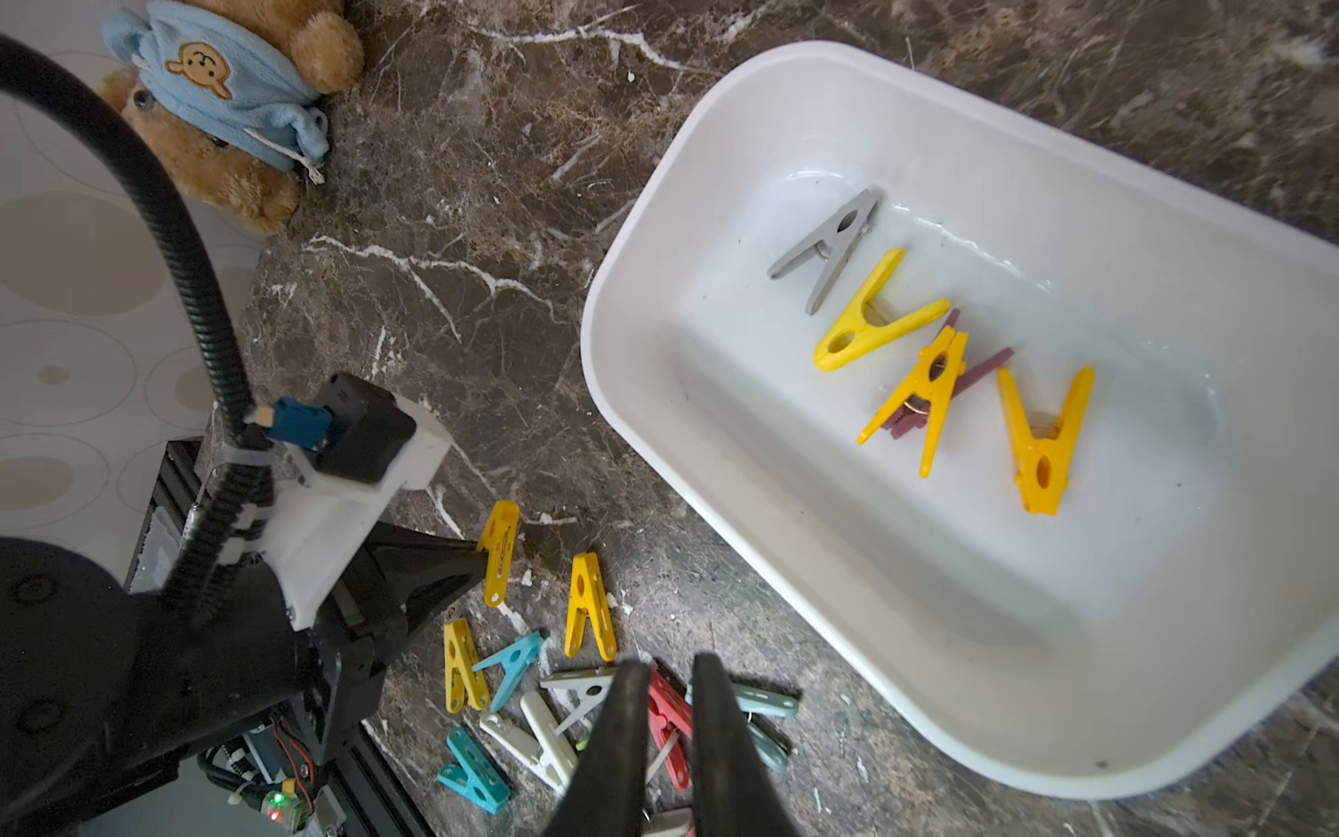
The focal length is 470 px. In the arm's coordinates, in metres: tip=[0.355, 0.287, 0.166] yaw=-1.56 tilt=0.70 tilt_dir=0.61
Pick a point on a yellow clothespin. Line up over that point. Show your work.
Yellow clothespin: at (1043, 457)
Spot straight below the gripper: (769, 589)
Gap right in the picture ≈ 0.095 m
Gap up in the picture ≈ 0.046 m
Picture right, in the arm's axes = (cos(yaw), sin(yaw)) = (cos(-1.56), sin(-1.56)) = (0.011, -1.000)
Picture up, in the arm's axes = (-sin(yaw), cos(yaw)) = (1.000, 0.011)
Move = gap right × picture right + gap up × picture up = 0.095 × (0.011, -1.000) + 0.046 × (1.000, 0.011) = (0.047, -0.094) m
New position = tip + move = (0.355, 0.287) + (0.047, -0.094) = (0.402, 0.193) m
Distance to move = √(0.047² + (-0.094)²) = 0.105 m
Lined up to begin with (within 0.02 m)? 0.105 ≥ 0.02, so no
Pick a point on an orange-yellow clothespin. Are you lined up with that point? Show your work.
Orange-yellow clothespin: at (932, 388)
Spot straight below the gripper: (769, 589)
Gap right in the picture ≈ 0.057 m
Gap up in the picture ≈ 0.071 m
Picture right, in the arm's axes = (cos(yaw), sin(yaw)) = (cos(-1.56), sin(-1.56)) = (0.011, -1.000)
Picture up, in the arm's axes = (-sin(yaw), cos(yaw)) = (1.000, 0.011)
Move = gap right × picture right + gap up × picture up = 0.057 × (0.011, -1.000) + 0.071 × (1.000, 0.011) = (0.072, -0.056) m
New position = tip + move = (0.355, 0.287) + (0.072, -0.056) = (0.427, 0.231) m
Distance to move = √(0.072² + (-0.056)²) = 0.091 m
Lined up (within 0.02 m)? 0.091 ≥ 0.02, so no
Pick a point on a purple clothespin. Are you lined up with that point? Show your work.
Purple clothespin: at (904, 420)
Spot straight below the gripper: (769, 589)
Gap right in the picture ≈ 0.047 m
Gap up in the picture ≈ 0.060 m
Picture right, in the arm's axes = (cos(yaw), sin(yaw)) = (cos(-1.56), sin(-1.56)) = (0.011, -1.000)
Picture up, in the arm's axes = (-sin(yaw), cos(yaw)) = (1.000, 0.011)
Move = gap right × picture right + gap up × picture up = 0.047 × (0.011, -1.000) + 0.060 × (1.000, 0.011) = (0.061, -0.046) m
New position = tip + move = (0.355, 0.287) + (0.061, -0.046) = (0.416, 0.241) m
Distance to move = √(0.061² + (-0.046)²) = 0.076 m
Lined up (within 0.02 m)? 0.076 ≥ 0.02, so no
